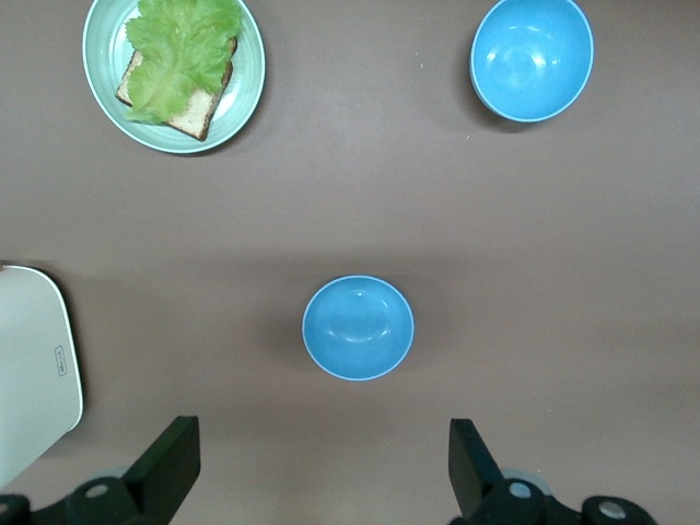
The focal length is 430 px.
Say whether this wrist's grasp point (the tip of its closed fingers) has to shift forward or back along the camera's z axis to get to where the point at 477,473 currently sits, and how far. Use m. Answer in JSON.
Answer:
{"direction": "back", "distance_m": 0.049}

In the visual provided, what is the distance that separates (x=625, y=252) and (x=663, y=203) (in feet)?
0.247

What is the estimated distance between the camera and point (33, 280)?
0.507 m

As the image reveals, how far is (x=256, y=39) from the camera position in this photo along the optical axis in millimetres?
470

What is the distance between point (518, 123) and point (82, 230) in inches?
21.89

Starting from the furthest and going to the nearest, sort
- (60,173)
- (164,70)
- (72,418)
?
(72,418)
(60,173)
(164,70)

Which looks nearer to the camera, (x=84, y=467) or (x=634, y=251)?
(x=634, y=251)

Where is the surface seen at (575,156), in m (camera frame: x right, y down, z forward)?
(0.277, -0.137, 0.524)

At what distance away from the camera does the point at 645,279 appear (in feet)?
1.836

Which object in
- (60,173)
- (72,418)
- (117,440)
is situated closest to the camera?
(60,173)

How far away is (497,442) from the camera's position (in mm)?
605

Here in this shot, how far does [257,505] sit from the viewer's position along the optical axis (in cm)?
61.8

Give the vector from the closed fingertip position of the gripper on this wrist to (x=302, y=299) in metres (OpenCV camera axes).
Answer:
(-0.056, -0.021, 0.389)

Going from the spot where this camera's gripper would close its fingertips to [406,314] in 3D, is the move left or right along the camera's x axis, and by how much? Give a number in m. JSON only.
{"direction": "right", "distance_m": 0.075}

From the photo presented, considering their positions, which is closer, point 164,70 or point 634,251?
point 164,70

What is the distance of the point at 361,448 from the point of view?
0.602 meters

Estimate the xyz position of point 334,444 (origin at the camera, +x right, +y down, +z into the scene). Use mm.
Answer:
(-27, 251, 599)

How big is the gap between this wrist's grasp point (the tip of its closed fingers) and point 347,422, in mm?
456

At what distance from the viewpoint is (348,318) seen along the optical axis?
0.552m

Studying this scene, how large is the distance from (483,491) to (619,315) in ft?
1.842

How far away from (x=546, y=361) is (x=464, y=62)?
0.403 meters

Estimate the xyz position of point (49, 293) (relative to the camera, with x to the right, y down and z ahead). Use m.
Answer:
(-0.373, 0.032, 0.516)

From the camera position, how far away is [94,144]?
505 mm

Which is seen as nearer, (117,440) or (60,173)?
(60,173)

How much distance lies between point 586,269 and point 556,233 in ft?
0.218

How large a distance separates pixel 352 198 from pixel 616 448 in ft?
1.731

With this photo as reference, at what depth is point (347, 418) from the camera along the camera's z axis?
0.591 metres
